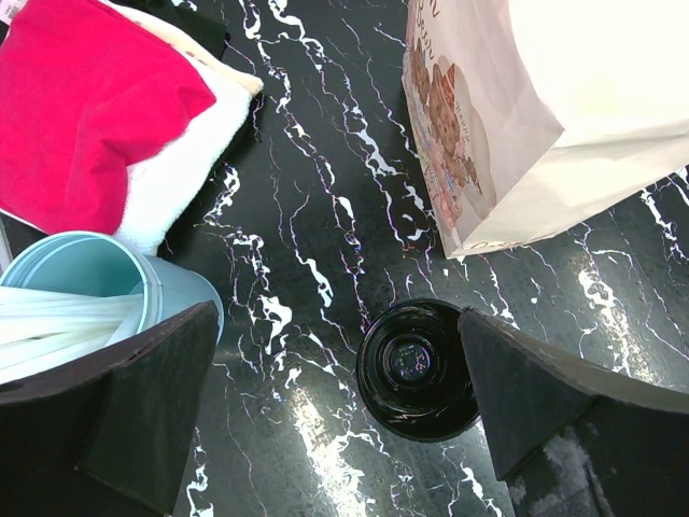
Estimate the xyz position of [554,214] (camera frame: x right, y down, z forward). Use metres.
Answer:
(0.146, -0.033, 0.293)

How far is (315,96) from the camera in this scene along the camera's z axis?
1.524ft

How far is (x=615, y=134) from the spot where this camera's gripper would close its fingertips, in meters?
0.135

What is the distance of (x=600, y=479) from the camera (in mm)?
71

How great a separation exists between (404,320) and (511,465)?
0.206 m

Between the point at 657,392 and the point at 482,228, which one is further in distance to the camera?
the point at 482,228

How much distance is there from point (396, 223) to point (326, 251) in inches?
3.06

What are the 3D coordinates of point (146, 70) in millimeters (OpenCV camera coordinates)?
(-194, -187, 406)

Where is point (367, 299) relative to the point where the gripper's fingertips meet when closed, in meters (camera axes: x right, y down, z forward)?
(0.023, 0.018, 0.271)

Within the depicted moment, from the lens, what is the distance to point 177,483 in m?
0.116

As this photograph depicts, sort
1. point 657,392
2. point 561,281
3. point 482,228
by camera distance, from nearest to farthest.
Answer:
point 657,392 → point 482,228 → point 561,281

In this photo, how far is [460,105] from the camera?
10.28 inches

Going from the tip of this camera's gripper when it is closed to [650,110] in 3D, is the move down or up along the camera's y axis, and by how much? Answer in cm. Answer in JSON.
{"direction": "up", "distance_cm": 8.0}

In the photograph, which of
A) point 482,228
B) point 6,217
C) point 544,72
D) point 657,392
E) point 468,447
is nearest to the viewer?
point 657,392

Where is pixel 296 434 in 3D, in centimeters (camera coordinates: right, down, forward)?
(-4.7, 16.4, 39.9)

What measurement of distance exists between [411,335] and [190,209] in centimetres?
26.7

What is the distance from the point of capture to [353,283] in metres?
0.424

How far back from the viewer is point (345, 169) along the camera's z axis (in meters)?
0.447

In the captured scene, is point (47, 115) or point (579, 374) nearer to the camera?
point (579, 374)

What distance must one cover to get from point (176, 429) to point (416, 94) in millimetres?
333

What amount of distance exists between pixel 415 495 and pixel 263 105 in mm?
428

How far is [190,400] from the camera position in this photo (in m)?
0.123

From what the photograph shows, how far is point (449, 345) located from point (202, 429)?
0.830ft

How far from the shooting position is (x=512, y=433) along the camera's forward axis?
10.6 centimetres

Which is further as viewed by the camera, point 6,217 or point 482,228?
point 6,217

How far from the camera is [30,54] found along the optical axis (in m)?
0.423

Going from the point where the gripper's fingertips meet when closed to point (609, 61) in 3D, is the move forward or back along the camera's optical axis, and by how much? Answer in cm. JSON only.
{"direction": "forward", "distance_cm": 2.0}
